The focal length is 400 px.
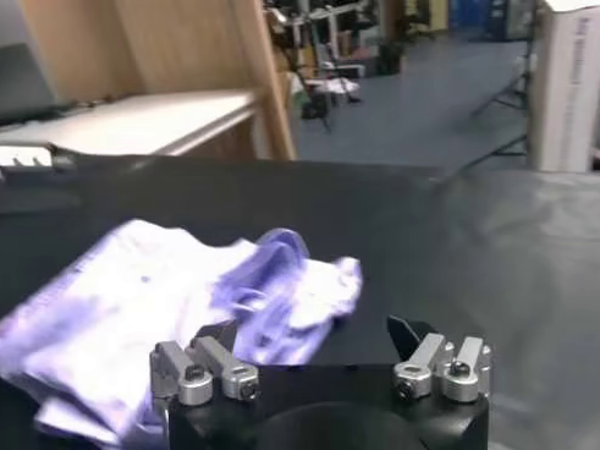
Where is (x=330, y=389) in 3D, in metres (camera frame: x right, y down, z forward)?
(0.011, 0.061, 0.147)

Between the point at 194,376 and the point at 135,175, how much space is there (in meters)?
0.640

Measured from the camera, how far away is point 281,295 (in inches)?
11.66

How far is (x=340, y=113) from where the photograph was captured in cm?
376.8

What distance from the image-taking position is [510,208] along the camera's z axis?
41.8 centimetres

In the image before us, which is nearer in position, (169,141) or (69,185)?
(69,185)

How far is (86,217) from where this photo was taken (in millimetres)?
596

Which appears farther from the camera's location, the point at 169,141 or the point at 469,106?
the point at 469,106

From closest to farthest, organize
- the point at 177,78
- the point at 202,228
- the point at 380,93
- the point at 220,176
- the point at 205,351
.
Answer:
the point at 205,351, the point at 202,228, the point at 220,176, the point at 177,78, the point at 380,93

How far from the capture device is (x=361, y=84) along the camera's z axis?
4.579 metres

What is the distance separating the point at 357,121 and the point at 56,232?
10.296 ft

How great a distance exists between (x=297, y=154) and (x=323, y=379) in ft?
9.652

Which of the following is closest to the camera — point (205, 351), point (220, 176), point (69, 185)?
point (205, 351)

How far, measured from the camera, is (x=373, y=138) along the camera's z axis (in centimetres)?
303.3

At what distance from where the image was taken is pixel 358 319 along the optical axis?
32.2cm

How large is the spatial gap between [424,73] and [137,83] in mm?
3574

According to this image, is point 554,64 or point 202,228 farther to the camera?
point 554,64

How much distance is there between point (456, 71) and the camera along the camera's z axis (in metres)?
4.351

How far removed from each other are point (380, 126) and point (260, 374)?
3278 mm

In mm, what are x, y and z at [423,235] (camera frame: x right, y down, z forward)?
(124, 11, 405)

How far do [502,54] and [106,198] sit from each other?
5202 millimetres

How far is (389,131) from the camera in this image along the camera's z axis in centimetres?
310.4

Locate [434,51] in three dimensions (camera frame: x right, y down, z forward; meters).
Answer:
(1.814, -2.331, 5.470)
